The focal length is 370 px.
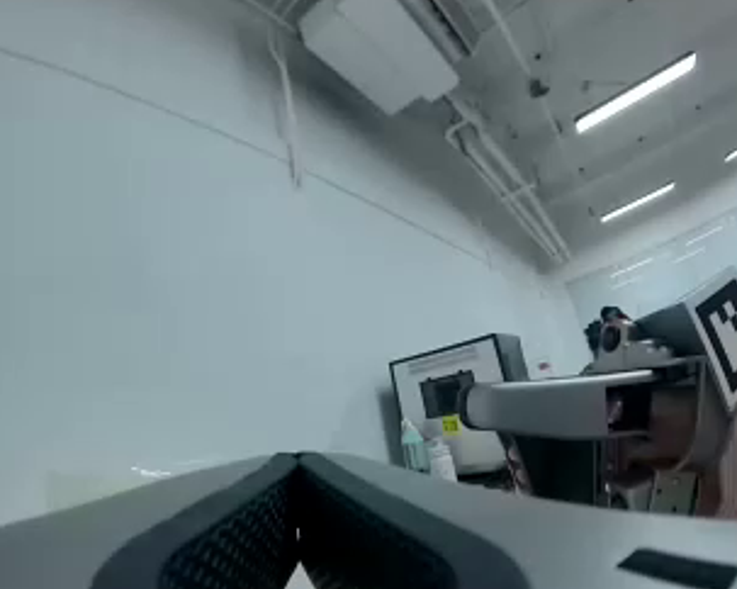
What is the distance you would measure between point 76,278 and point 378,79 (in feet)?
6.639

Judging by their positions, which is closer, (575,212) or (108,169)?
(108,169)

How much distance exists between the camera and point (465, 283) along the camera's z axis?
2.877 meters

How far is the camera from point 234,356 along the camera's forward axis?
3.195ft

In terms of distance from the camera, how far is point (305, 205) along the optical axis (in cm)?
151.0

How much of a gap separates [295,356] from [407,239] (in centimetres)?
131.7

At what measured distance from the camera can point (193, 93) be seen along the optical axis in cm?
117.2

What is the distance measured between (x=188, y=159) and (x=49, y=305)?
66.4cm

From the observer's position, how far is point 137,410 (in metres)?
0.702

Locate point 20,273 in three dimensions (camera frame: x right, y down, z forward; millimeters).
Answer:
(-726, -34, 566)

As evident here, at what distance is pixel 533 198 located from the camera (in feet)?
13.701

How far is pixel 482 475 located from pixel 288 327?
818 millimetres

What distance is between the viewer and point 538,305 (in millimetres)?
5253

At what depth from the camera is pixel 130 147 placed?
88.4 centimetres

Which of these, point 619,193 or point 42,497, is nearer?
point 42,497

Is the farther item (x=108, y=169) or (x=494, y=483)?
(x=494, y=483)

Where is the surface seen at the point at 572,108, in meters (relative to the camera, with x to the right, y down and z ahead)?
(2.455, -2.118, 3.826)

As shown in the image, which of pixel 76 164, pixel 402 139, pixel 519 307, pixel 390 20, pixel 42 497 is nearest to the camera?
pixel 42 497

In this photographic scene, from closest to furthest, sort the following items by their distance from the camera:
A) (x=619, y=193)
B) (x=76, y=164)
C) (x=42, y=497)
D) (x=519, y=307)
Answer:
(x=42, y=497), (x=76, y=164), (x=519, y=307), (x=619, y=193)

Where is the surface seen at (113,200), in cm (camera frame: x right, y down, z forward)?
(-66.5, -24.5, 79.9)

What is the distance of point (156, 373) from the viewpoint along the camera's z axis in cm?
76.9

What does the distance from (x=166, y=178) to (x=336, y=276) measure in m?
0.775

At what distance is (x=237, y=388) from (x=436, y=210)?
7.841 ft
